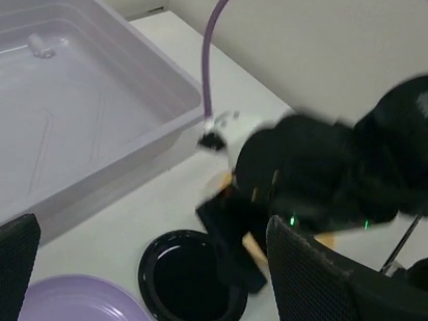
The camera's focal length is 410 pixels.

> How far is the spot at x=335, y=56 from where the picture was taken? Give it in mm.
811 millimeters
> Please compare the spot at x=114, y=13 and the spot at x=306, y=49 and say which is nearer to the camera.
the spot at x=114, y=13
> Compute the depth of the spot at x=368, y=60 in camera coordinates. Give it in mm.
776 millimeters
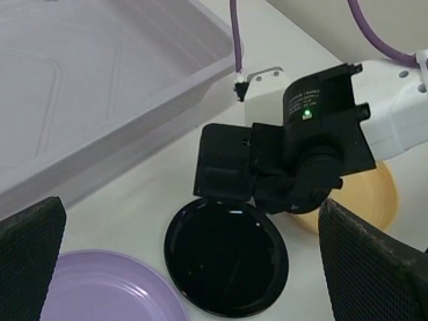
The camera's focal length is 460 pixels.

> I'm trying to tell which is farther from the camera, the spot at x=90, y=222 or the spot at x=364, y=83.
the spot at x=90, y=222
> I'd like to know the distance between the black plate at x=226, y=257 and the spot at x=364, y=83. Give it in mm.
275 millimeters
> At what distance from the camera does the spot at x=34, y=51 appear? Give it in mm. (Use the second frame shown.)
633 millimeters
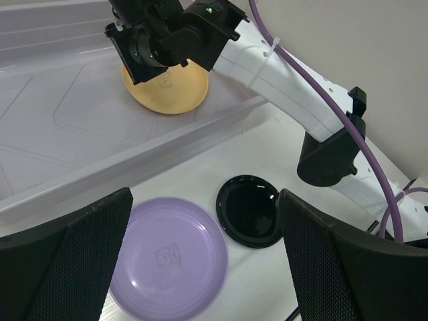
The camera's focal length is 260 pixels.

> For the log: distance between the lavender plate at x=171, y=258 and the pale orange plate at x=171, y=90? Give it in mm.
379 millimeters
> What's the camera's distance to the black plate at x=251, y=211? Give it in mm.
516 millimeters
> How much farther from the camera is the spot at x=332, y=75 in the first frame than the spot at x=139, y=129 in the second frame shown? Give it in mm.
279 millimeters
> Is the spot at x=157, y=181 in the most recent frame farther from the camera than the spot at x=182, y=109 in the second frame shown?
no
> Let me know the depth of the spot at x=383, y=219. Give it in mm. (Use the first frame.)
301 millimeters
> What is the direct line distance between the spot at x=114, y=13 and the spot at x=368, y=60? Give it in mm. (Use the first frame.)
462 millimeters
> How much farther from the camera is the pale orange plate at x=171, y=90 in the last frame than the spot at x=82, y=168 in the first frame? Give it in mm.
162 millimeters
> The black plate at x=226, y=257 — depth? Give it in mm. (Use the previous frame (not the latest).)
531 millimeters
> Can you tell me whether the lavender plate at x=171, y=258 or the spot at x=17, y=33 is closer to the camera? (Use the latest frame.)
the lavender plate at x=171, y=258
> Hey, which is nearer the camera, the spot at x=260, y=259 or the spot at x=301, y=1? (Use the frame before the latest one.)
the spot at x=260, y=259
